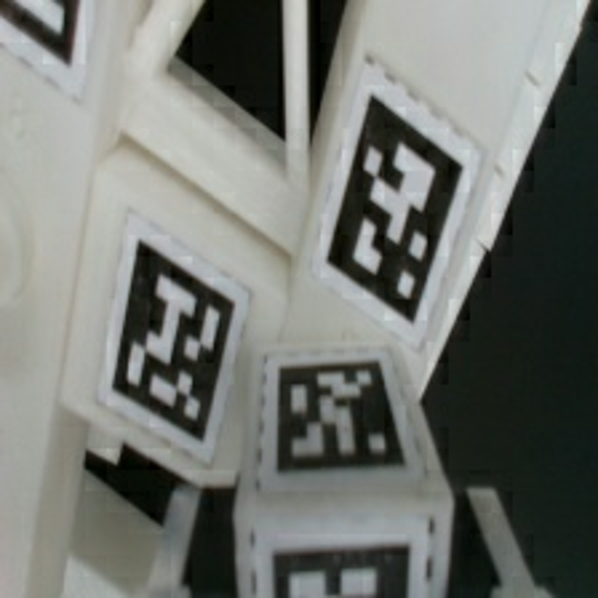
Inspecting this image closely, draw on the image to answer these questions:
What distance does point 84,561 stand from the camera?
186 mm

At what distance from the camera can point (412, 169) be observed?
0.282 feet

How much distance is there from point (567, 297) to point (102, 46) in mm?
196

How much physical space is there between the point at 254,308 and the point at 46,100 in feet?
0.149

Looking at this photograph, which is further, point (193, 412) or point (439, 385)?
point (439, 385)

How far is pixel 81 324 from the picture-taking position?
0.295ft

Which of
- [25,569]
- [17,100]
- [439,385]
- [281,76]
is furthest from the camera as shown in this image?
[439,385]

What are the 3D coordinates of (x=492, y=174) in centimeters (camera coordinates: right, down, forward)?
(3.9, -1.4, 8.7)

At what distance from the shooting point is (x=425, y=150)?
8.6 centimetres

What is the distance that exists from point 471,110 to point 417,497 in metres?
0.047

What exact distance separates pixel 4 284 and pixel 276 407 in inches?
2.30

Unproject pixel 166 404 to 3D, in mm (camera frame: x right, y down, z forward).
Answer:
(-31, 14, 95)

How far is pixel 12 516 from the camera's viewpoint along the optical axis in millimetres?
98

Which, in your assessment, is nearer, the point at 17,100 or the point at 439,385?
the point at 17,100

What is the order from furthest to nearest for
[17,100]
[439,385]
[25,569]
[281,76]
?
1. [439,385]
2. [281,76]
3. [25,569]
4. [17,100]

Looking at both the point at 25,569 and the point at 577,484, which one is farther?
the point at 577,484

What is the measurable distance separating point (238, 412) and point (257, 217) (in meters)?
0.025

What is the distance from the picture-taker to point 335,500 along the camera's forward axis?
0.060 metres

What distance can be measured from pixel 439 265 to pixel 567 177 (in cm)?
12.6

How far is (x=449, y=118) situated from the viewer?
0.084m

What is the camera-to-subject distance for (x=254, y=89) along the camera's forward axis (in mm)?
174

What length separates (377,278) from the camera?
0.297 feet

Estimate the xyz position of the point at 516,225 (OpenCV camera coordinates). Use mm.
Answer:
(93, -17, 185)
